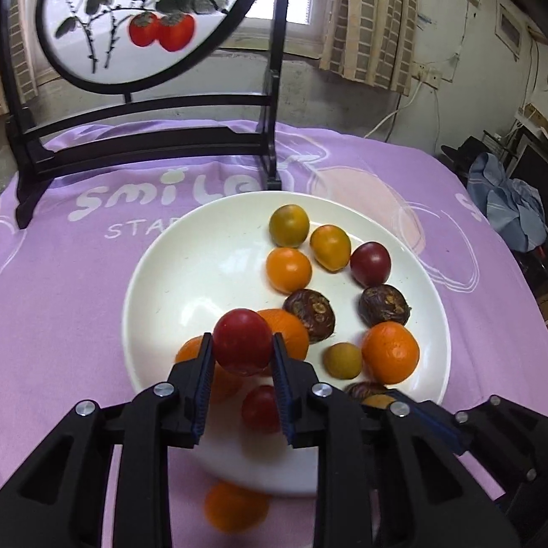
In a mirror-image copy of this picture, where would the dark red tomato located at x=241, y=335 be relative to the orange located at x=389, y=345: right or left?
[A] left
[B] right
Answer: B
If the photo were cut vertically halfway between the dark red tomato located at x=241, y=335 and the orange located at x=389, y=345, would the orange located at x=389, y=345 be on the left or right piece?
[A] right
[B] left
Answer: A
